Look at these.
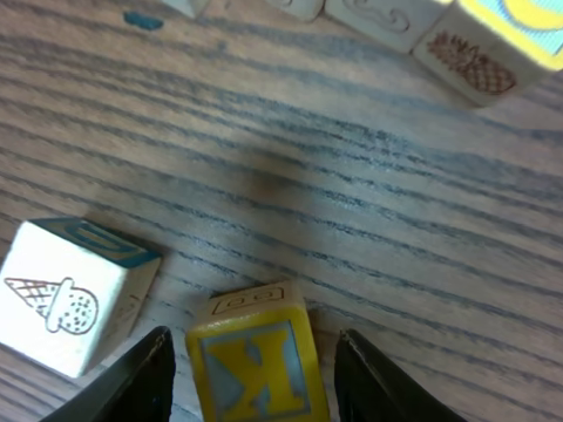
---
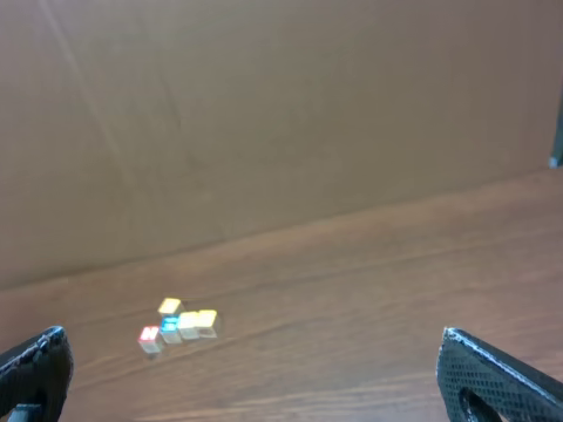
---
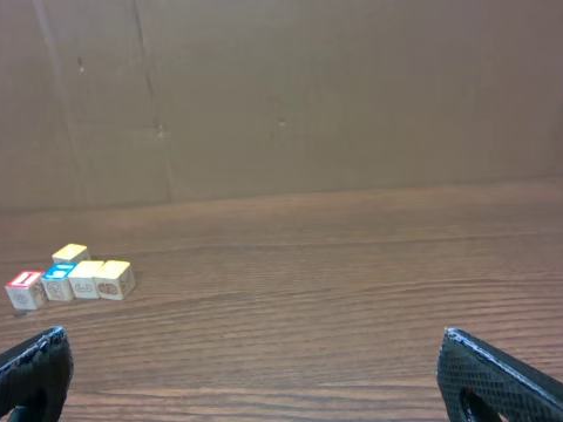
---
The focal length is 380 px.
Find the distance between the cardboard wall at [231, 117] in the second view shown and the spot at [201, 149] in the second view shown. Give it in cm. About 8.6 cm
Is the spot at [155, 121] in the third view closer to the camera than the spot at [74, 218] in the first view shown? No
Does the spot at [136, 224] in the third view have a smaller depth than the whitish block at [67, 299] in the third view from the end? No
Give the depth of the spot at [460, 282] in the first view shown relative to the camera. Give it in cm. About 12.0 cm
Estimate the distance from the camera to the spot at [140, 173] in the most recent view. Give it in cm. About 61.4 cm
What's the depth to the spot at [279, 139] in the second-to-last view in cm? About 70.7 cm
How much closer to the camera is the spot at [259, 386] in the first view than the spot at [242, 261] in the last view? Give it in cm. 37.9 cm
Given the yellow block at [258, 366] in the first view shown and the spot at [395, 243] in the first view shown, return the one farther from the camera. The spot at [395, 243] in the first view shown
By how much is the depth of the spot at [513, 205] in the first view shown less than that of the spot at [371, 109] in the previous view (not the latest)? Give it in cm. 56.9 cm
